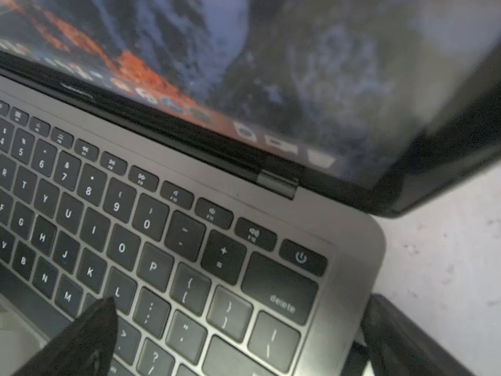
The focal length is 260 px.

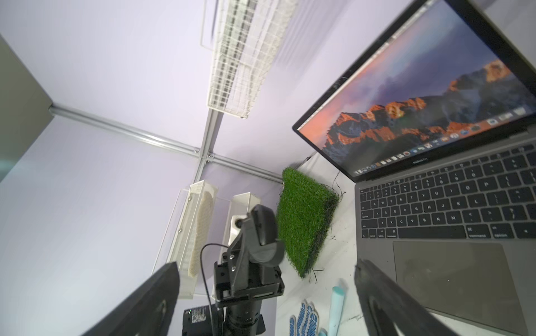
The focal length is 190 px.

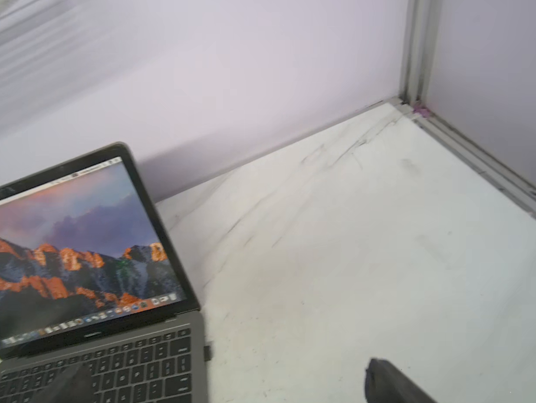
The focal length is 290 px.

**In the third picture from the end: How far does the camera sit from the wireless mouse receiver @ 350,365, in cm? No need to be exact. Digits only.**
10

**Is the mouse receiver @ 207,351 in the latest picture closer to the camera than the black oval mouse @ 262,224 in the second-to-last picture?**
Nope

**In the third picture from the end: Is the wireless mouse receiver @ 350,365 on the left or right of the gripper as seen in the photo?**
right

